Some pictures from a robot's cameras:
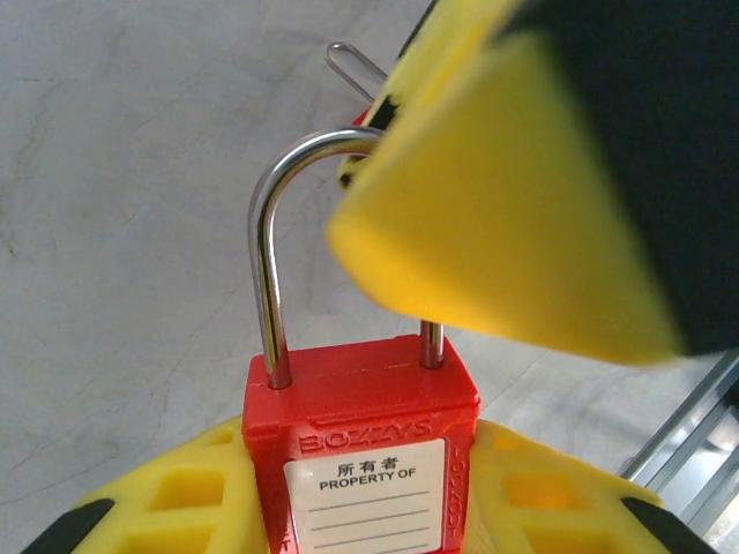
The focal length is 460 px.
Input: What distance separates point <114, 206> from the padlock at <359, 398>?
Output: 0.272 meters
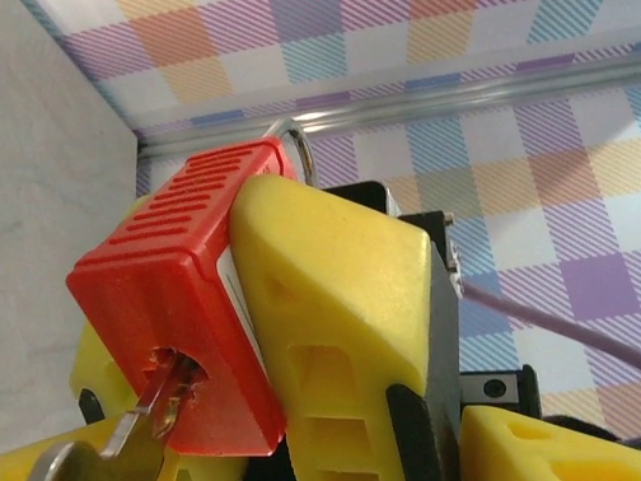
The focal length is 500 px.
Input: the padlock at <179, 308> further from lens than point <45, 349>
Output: no
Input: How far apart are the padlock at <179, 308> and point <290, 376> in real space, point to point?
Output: 0.021 meters
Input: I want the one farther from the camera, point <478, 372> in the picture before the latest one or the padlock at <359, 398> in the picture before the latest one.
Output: point <478, 372> in the picture before the latest one
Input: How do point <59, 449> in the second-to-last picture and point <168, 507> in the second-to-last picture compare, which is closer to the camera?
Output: point <168, 507> in the second-to-last picture
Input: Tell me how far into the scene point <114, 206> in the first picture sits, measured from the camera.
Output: 0.286 meters
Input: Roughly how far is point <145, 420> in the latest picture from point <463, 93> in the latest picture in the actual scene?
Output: 0.825 meters
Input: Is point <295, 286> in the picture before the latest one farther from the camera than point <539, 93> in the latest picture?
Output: no
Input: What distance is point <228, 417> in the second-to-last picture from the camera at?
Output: 0.272 meters
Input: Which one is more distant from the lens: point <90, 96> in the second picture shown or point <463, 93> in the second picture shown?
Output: point <463, 93> in the second picture shown
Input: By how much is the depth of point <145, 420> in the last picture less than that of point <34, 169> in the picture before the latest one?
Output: 0.211 meters
